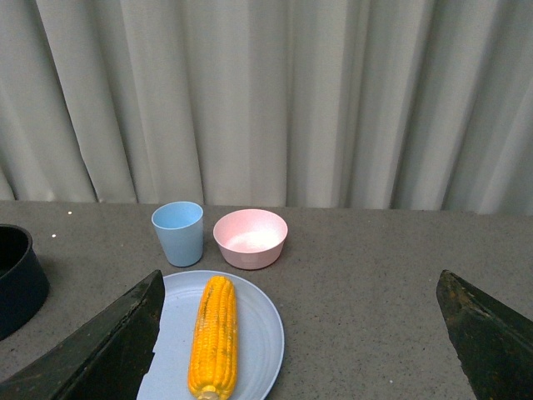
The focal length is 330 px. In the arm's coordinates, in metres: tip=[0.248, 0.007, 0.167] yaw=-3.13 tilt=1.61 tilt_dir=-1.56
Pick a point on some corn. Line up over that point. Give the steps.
Corn: at (215, 343)
Spot straight below the gripper: below the image
Offset right in the image ≈ -0.069 m
Offset up in the image ≈ 0.161 m
Image right, in the arm's axes = (cos(yaw), sin(yaw)) = (cos(-3.13), sin(-3.13)) = (-1.000, -0.012)
Image up, in the arm's axes = (-sin(yaw), cos(yaw)) = (0.012, -1.000)
Move = offset right · image right + offset up · image up = -0.069 · (-1.000, -0.012) + 0.161 · (0.012, -1.000) = (0.071, -0.160) m
Target = tip + move = (0.248, 0.007) + (0.071, -0.160) = (0.319, -0.153) m
Length of the move = √(0.071² + (-0.160)²) = 0.175 m
Lined up already (within 0.02 m)? 0.175 ≥ 0.02, so no
